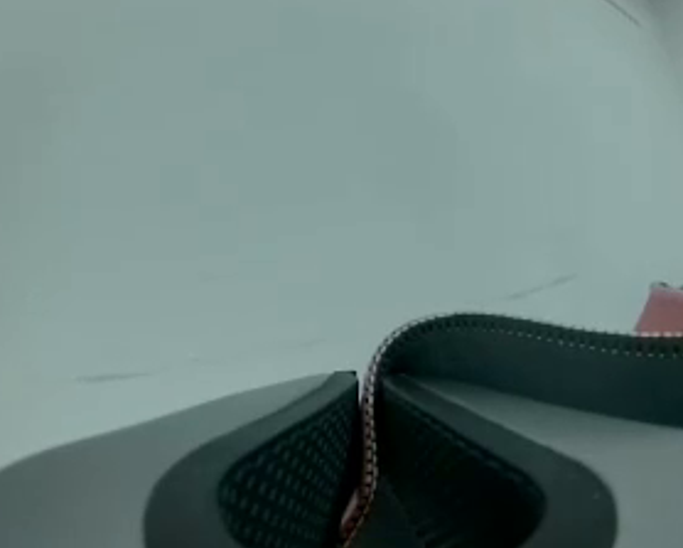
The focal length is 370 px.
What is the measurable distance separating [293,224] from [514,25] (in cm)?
73.6

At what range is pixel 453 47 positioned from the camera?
0.617 meters

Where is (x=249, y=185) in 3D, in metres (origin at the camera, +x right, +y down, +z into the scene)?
(-0.122, -0.114, 0.469)

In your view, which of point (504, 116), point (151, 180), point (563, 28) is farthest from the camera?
point (563, 28)

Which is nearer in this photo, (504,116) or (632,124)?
(504,116)

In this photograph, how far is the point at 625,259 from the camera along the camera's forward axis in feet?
2.918

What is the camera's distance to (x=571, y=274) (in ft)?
2.512

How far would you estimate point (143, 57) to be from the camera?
15.58 inches

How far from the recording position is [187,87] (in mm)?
425

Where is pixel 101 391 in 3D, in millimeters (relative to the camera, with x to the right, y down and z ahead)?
(-277, 146, 397)

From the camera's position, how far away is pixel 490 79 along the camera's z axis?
2.167ft

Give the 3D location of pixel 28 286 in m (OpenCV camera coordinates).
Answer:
(-0.355, 0.028, 0.359)

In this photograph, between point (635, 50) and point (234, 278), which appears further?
point (635, 50)

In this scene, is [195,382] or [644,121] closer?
[195,382]

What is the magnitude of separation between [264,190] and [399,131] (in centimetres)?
25.0

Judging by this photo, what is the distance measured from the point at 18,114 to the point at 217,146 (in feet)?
0.833

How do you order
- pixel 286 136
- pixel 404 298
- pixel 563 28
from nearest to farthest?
pixel 286 136 → pixel 404 298 → pixel 563 28

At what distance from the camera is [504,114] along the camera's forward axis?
2.222ft

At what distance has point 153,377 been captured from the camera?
42.3 centimetres

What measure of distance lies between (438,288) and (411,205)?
0.145 m

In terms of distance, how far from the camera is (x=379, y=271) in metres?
0.554

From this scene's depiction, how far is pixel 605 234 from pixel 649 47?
1.104 m

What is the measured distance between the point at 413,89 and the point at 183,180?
41.1cm
